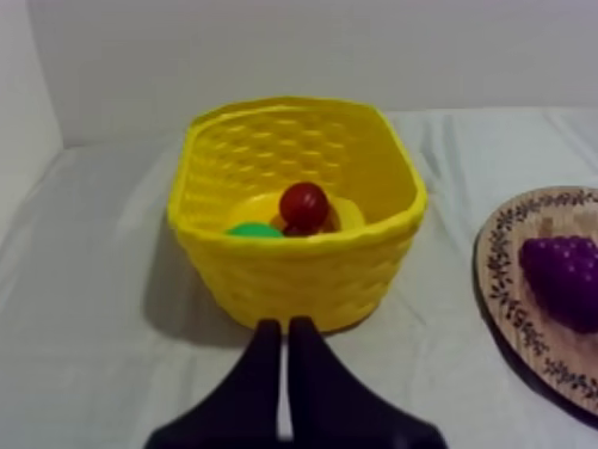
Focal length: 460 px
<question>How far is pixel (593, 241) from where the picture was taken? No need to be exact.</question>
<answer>411 mm</answer>
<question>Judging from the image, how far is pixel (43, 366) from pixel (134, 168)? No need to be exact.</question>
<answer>333 mm</answer>
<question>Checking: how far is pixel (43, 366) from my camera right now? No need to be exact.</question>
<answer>349 mm</answer>
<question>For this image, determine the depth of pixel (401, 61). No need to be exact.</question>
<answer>648 mm</answer>
